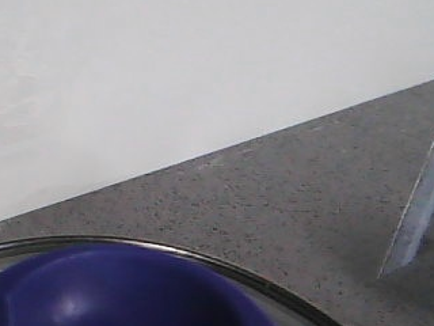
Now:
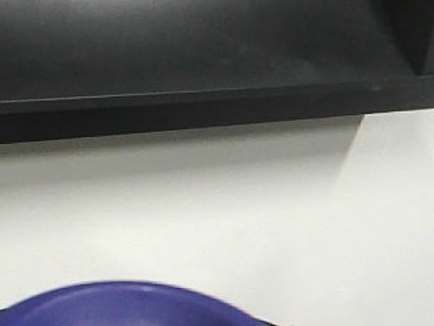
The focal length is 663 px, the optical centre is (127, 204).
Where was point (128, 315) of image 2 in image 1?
moved
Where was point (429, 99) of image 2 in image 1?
out of view
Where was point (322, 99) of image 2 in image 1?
out of view
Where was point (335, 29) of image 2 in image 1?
out of view
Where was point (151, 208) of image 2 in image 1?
out of view
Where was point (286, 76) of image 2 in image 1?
out of view
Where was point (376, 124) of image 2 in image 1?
out of view
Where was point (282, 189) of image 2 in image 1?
out of view
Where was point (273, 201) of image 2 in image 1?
out of view
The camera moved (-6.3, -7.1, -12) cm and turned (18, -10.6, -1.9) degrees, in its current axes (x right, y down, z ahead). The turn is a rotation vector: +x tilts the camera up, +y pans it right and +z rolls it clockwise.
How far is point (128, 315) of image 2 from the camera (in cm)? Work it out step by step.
In image 1: it moved, so can't triangulate
Depth by eye ≈ 11.8 cm
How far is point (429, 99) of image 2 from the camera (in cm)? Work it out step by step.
In image 1: out of view, so can't triangulate
Depth by eye ≈ 43.4 cm
